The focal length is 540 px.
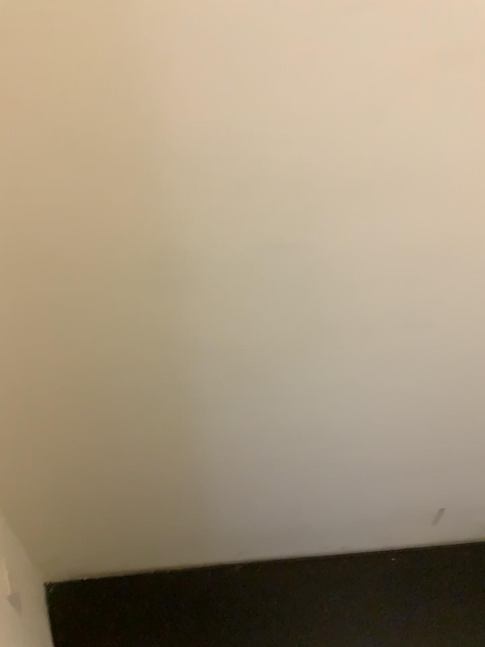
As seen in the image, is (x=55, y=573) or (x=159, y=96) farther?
(x=55, y=573)

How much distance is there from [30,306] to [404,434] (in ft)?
2.74

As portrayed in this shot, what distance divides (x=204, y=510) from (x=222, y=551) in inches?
8.1

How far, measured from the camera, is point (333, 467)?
127 cm

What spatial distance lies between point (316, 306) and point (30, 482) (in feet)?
2.53

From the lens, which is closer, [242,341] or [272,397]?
[242,341]

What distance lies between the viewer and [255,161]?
0.78 meters

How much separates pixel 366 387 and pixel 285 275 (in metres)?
0.34

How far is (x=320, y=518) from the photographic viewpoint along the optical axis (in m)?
1.40

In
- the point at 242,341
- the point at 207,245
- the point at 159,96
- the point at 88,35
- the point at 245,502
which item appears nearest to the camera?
the point at 88,35

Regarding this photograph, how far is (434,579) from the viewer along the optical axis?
1.44m

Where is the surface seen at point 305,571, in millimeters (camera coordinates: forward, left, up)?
(1479, -177, -702)

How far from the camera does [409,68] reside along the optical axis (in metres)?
0.71

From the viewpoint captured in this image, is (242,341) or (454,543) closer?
(242,341)

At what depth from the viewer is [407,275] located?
93cm

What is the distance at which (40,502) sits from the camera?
4.15 feet

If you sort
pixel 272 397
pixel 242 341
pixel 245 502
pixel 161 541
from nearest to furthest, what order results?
pixel 242 341
pixel 272 397
pixel 245 502
pixel 161 541

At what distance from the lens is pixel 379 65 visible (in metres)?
0.71

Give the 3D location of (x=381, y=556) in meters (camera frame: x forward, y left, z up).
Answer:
(1.50, -0.39, -0.67)

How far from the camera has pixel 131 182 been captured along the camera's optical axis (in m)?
0.79

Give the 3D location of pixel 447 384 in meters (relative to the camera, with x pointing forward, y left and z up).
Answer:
(1.11, -0.43, -0.14)

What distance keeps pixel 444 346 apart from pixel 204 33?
0.71 m

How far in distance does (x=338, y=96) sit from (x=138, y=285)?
0.43 metres
